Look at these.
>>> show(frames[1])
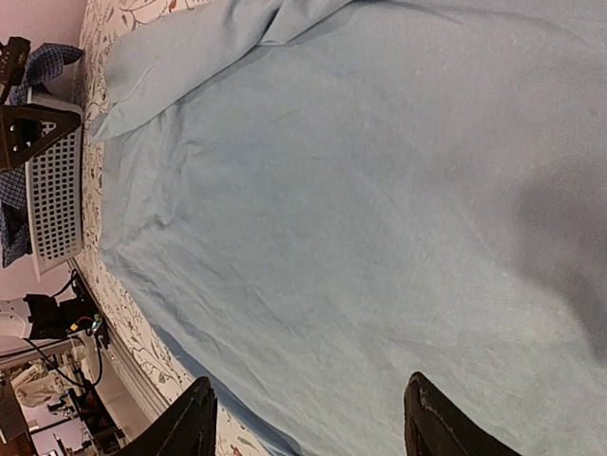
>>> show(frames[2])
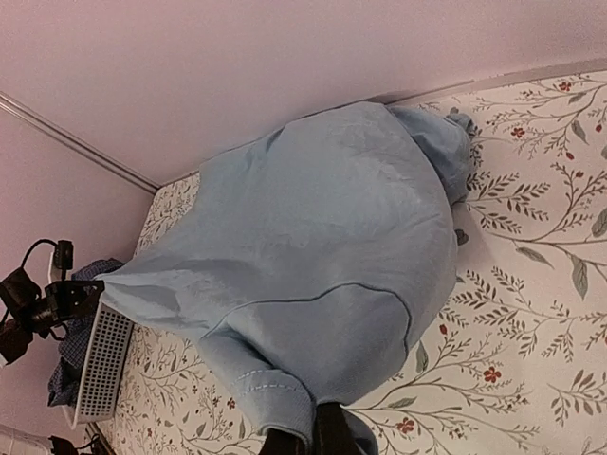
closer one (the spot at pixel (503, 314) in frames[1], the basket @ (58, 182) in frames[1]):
The spot at pixel (503, 314) in frames[1]
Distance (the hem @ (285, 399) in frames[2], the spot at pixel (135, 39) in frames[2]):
0.54 meters
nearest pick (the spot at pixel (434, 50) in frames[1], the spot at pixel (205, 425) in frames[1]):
The spot at pixel (205, 425) in frames[1]
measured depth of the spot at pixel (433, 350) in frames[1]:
0.14 meters
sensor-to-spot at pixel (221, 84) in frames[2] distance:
0.48 meters
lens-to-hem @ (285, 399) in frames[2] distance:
0.08 meters
